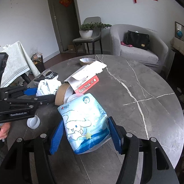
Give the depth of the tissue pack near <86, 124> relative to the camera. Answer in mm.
Around 105 mm.
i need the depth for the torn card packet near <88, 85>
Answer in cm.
Around 20.8 cm.
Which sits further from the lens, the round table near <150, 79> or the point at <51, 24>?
The point at <51, 24>.
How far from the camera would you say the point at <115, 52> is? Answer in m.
Around 0.843 m.
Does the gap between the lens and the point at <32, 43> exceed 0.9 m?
Yes.
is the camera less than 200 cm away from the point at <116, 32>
Yes.
